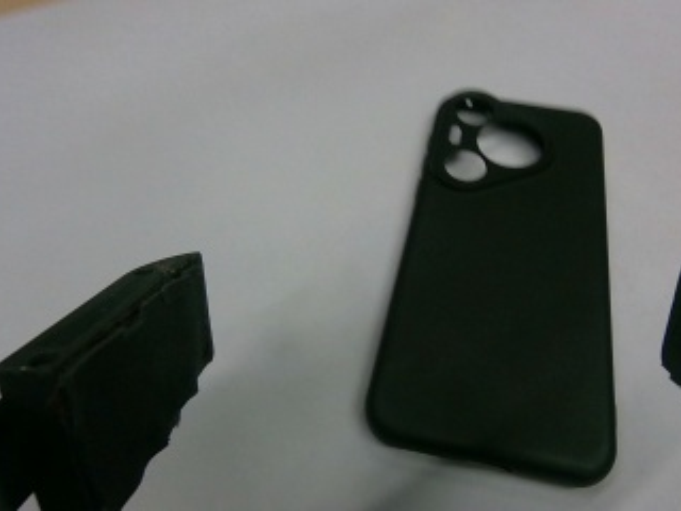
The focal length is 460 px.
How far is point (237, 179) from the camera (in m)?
0.207
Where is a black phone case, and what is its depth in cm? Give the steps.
Pixel: (507, 297)
Endpoints: (401, 260), (609, 307)
Size in pixels = sqrt((609 - 401)**2 + (307 - 260)**2) = 213 px
Actual size ~ 7.6 cm
Distance = focal length * actual size / size in pixels = 460 * 7.6 / 213 = 16.4 cm
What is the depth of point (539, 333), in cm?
15.6
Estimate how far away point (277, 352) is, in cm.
16.3
